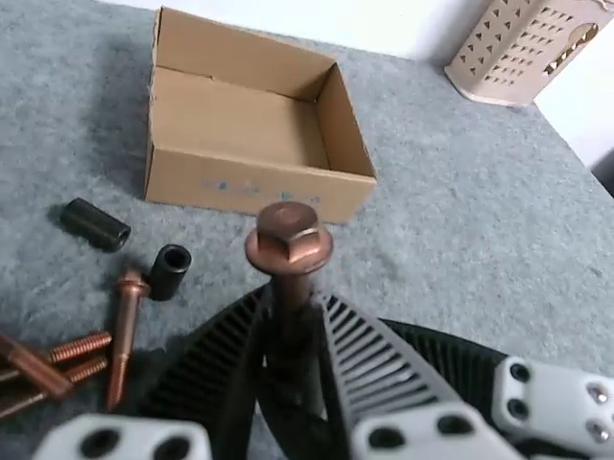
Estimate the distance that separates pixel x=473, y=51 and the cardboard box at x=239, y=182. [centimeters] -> about 42.0 cm
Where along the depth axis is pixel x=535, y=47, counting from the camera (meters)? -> about 0.512 m
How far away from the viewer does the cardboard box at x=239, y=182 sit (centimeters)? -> about 27.5 cm
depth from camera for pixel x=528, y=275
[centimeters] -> about 37.3 cm
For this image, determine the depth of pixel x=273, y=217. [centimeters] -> about 10.0 cm
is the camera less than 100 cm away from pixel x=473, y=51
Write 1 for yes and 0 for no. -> 1
